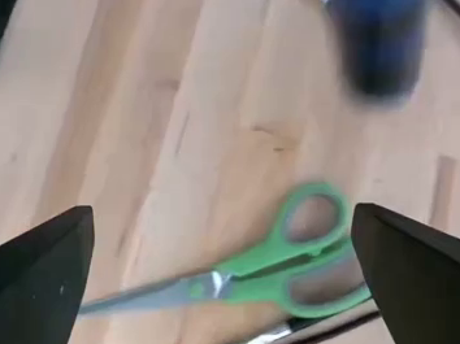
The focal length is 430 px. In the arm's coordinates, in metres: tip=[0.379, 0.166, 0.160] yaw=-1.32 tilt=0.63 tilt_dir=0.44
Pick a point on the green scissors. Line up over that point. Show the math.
Green scissors: pixel (231, 283)
Spot straight below the gripper: (246, 251)
Error right in the image ≈ -0.009 m
Error up in the image ≈ -0.019 m
Image right, in the arm's axes = (cos(yaw), sin(yaw)) = (cos(-1.32), sin(-1.32)) = (0.248, -0.969)
Image up, in the arm's axes = (-sin(yaw), cos(yaw)) = (0.969, 0.248)
Move = error right × image right + error up × image up = -0.009 × (0.248, -0.969) + (-0.019) × (0.969, 0.248) = (-0.021, 0.004) m
Target = tip + move = (0.379, 0.166) + (-0.021, 0.004) = (0.358, 0.170) m
Distance to move = √((-0.021)² + 0.004²) = 0.021 m
Lined up already (within 0.02 m)? 0.021 ≥ 0.02, so no
